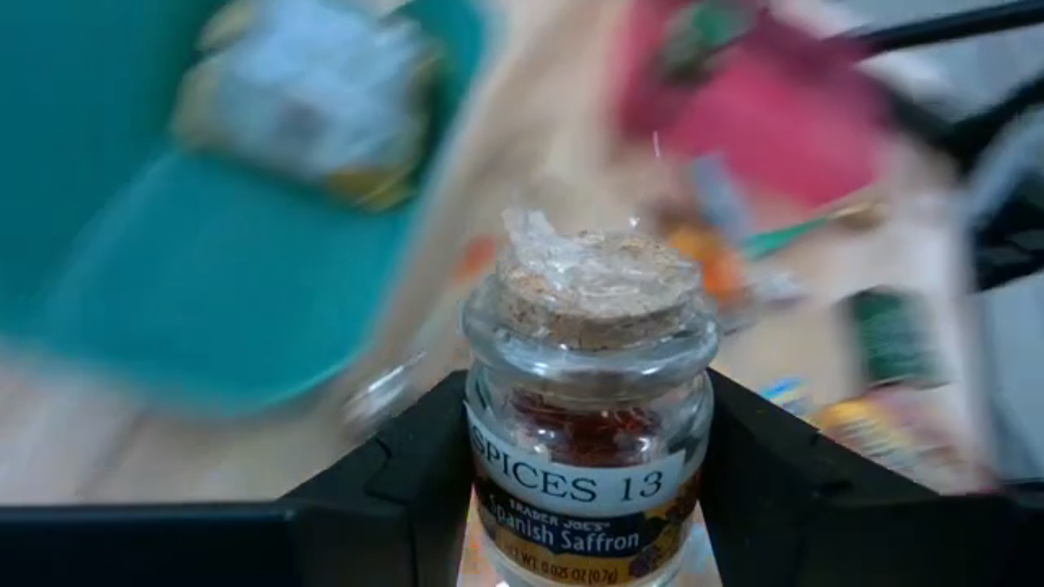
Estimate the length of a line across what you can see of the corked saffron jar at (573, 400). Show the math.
Actual span ≈ 3.8 cm
Edges: (465, 400), (713, 400)
Span in pixels = 713 - 465 = 248 px
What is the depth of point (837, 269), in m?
0.490
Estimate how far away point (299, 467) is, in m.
0.279
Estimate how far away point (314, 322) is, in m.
0.310
